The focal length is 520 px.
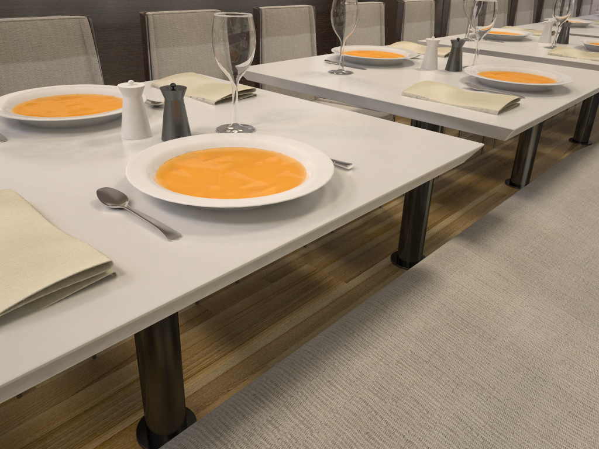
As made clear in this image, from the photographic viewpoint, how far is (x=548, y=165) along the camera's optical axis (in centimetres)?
319

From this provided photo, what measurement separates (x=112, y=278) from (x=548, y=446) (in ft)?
2.19

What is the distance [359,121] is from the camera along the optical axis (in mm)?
1178

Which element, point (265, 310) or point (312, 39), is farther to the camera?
point (312, 39)

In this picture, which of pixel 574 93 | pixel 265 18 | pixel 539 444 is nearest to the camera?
pixel 539 444

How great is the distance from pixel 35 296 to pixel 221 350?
1.13m

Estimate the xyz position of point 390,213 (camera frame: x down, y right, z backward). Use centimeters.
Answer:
(5, 44, -251)

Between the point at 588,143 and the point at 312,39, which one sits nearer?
the point at 312,39

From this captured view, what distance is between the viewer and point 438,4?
165 inches

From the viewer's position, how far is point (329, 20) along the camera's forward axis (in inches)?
164

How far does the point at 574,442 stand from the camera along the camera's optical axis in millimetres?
781

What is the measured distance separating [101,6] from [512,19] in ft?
10.5

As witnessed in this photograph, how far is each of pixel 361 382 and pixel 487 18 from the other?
1.42 meters

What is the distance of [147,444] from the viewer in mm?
1259

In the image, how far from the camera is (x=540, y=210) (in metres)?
1.38

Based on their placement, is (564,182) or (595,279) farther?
(564,182)

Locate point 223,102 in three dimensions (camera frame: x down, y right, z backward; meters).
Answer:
(-0.25, -0.19, -1.30)

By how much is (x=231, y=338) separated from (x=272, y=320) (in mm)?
159

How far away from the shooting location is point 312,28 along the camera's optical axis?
2483 mm

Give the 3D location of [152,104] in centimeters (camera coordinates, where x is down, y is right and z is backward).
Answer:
(-23, -34, -122)

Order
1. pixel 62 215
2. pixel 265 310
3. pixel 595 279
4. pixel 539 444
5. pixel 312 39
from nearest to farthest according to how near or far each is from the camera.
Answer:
pixel 62 215 < pixel 539 444 < pixel 595 279 < pixel 265 310 < pixel 312 39

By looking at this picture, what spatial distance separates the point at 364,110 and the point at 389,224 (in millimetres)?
543

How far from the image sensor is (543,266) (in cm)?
116
